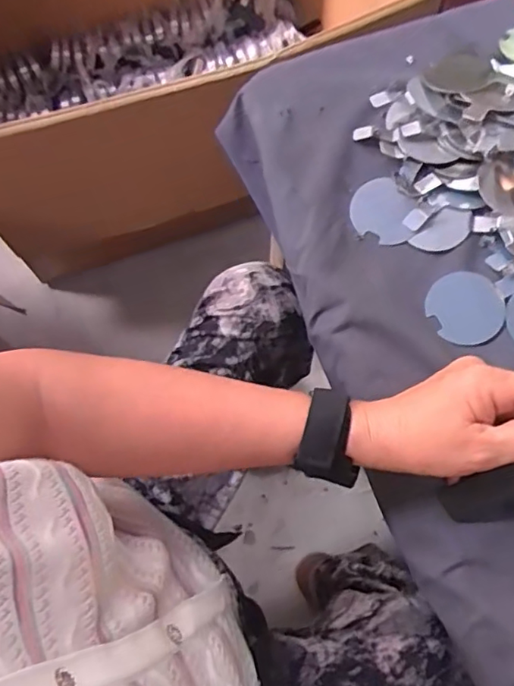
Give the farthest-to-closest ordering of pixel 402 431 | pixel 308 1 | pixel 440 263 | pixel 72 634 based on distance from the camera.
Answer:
pixel 308 1 > pixel 440 263 > pixel 402 431 > pixel 72 634

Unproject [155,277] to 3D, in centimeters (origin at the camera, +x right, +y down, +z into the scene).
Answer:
(-17.5, -11.2, 94.7)

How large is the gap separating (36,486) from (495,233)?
362mm

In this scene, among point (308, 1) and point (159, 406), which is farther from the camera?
point (308, 1)

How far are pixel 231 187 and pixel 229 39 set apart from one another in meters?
0.42

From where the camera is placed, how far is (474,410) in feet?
1.03

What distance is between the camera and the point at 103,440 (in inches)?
12.95

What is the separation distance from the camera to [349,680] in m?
0.39

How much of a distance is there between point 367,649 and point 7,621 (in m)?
0.28

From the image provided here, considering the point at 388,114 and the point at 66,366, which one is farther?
the point at 388,114

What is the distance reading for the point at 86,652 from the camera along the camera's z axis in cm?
25.1

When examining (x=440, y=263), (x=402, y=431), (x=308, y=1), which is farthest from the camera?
(x=308, y=1)

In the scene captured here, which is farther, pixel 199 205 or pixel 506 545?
pixel 199 205

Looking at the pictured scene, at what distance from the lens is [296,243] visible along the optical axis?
437 millimetres

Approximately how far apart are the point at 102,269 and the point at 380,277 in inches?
25.23

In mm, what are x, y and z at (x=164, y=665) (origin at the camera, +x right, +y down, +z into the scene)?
(-51, 175, 294)

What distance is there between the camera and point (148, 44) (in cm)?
102.0

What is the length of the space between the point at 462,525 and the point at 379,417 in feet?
0.32

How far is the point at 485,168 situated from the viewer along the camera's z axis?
1.397 ft

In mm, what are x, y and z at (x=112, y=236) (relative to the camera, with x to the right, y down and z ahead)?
(-210, -155, 804)

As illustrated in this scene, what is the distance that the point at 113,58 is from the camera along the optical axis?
1.00 metres

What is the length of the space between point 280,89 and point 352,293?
18.7 cm

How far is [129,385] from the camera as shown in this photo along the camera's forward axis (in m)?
0.33
